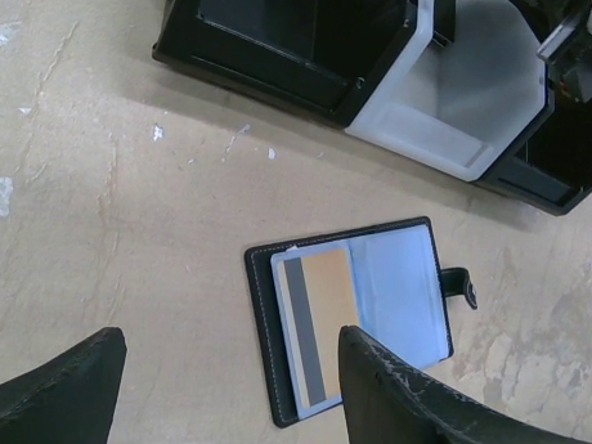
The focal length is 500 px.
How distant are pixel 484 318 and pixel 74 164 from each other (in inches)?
12.73

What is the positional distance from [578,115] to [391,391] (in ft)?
1.377

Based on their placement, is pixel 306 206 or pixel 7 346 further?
pixel 306 206

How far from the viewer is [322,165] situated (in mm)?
324

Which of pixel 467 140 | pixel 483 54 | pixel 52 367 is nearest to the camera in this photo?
pixel 52 367

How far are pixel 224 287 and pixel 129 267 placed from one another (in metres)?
0.054

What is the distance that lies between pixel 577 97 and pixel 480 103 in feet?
0.309

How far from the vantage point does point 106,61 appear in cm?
24.9

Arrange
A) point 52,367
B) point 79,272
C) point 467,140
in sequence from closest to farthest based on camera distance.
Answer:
point 52,367 → point 79,272 → point 467,140

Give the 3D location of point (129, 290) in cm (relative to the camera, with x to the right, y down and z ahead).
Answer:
(-8.2, 3.4, 24.0)

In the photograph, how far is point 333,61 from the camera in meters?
0.308

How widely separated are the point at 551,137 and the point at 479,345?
0.192 metres

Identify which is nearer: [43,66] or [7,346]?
[7,346]

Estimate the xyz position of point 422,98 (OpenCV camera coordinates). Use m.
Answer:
(0.094, -0.092, 0.389)

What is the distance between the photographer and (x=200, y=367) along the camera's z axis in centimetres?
25.6

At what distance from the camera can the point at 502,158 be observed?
14.17 inches

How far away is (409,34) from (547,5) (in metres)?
0.063

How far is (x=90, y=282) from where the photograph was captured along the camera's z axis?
22.9 centimetres

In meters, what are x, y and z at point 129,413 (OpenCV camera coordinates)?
(-0.081, 0.093, 0.231)

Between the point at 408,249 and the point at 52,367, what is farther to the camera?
the point at 408,249

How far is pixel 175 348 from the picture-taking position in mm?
250

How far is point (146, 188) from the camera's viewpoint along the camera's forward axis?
25.2 centimetres

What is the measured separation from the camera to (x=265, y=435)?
0.274m
